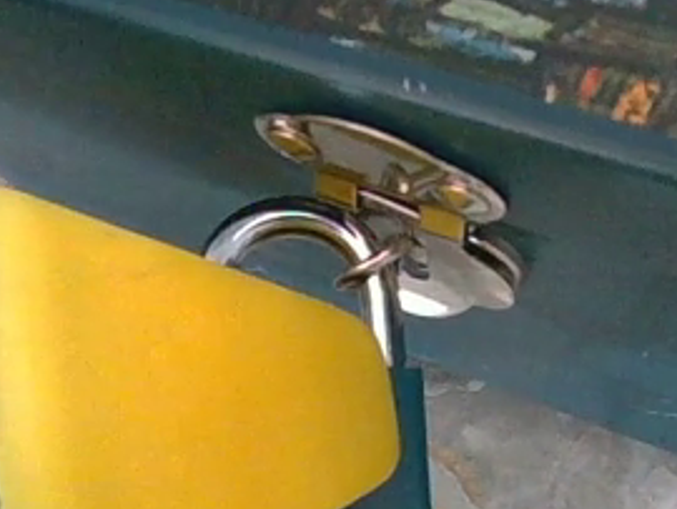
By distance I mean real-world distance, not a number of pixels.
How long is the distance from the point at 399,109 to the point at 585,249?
2.3 cm

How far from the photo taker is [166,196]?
0.440 ft

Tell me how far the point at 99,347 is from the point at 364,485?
1.10 inches

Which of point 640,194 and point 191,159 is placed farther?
point 191,159

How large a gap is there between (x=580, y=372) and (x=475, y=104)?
5.6cm

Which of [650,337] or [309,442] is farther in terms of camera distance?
[650,337]

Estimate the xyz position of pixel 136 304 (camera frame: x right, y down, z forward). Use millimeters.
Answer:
(-15, 4, 73)

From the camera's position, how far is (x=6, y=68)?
0.377 feet

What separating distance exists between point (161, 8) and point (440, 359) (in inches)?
2.99

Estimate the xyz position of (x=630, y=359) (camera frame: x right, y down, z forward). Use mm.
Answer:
(34, 12, 113)

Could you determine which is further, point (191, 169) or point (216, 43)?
point (191, 169)

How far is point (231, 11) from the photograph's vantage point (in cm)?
8.8

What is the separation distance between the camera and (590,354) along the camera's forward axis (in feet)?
0.39

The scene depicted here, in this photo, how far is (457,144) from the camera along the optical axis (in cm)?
8.5

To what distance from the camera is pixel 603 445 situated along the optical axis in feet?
0.51

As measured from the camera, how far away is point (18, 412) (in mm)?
68

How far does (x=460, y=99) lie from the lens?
0.08 meters
